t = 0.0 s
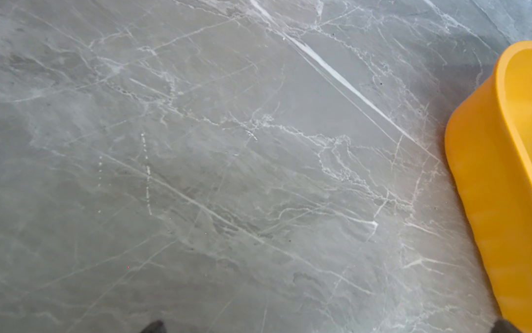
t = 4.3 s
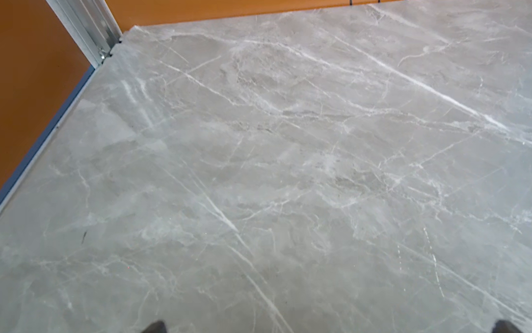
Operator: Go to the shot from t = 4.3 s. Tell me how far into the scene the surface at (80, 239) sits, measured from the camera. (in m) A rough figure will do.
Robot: Approx. 0.27 m
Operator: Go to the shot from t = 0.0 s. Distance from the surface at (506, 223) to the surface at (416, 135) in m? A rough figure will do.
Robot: Approx. 0.08 m
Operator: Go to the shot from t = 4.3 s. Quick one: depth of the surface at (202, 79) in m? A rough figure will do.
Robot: Approx. 0.37 m
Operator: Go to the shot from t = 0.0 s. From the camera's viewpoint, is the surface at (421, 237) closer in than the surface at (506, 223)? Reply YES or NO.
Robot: NO
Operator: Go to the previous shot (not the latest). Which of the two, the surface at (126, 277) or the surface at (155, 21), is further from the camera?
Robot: The surface at (155, 21)
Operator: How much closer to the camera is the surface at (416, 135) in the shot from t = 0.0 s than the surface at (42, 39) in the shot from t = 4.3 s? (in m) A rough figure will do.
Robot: 0.22 m
